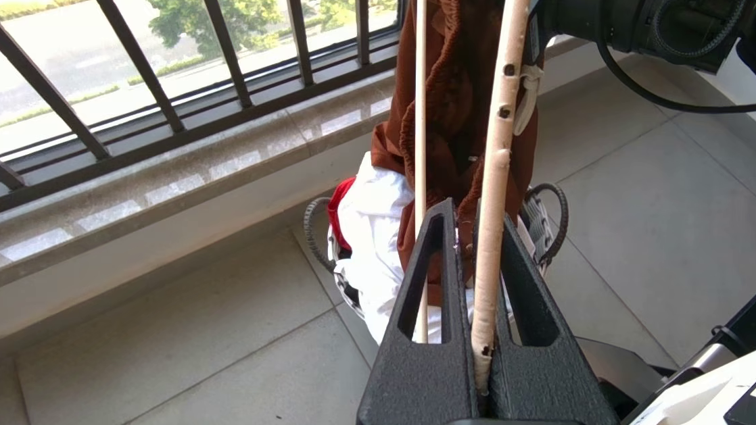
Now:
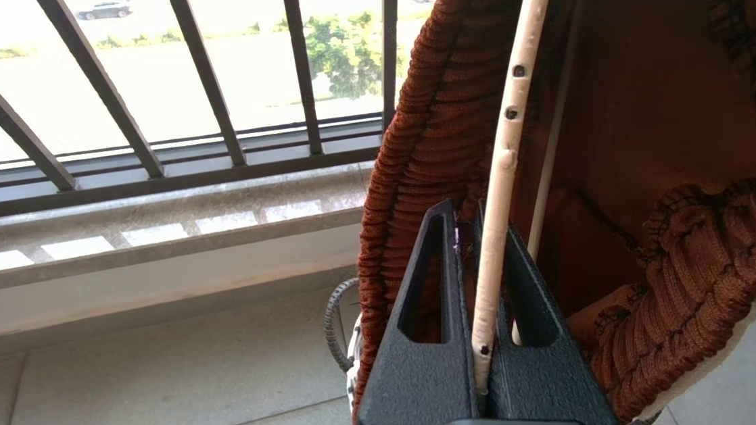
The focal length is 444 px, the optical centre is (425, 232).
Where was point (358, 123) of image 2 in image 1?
[275, 71]
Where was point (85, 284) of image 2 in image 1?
[61, 274]
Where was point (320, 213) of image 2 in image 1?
[265, 159]
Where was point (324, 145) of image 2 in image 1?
[251, 97]
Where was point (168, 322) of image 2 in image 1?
[145, 295]
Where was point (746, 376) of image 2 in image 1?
[632, 215]
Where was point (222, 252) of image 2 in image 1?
[184, 214]
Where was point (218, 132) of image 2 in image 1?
[148, 104]
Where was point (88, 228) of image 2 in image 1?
[49, 220]
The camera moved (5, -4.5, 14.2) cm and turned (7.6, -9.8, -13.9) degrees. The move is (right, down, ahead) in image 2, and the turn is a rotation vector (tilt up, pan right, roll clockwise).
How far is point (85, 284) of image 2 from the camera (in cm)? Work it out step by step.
In image 1: (61, 274)
Lens distortion: small
Without the rotation = (61, 274) rotated by (-7.6, 9.8, 13.9) degrees = (164, 254)
Parallax in x = 164 - 85 = 79 px
Pixels from centre = 164 - 425 = -261 px
Depth = (focal length * move right - pixels from centre * move ahead) / parallax = (444 * 5 - (-261) * 14.2) / 79 = (2220 - (-3706.2)) / 79 = 5926.2 / 79 = 75.0 cm
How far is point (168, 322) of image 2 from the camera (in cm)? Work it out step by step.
In image 1: (145, 295)
Lens distortion: small
Without the rotation = (145, 295) rotated by (-7.6, 9.8, 13.9) degrees = (225, 291)
Parallax in x = 225 - 168 = 57 px
Pixels from centre = 225 - 425 = -200 px
Depth = (focal length * move right - pixels from centre * move ahead) / parallax = (444 * 5 - (-200) * 14.2) / 57 = (2220 - (-2840)) / 57 = 5060 / 57 = 88.8 cm
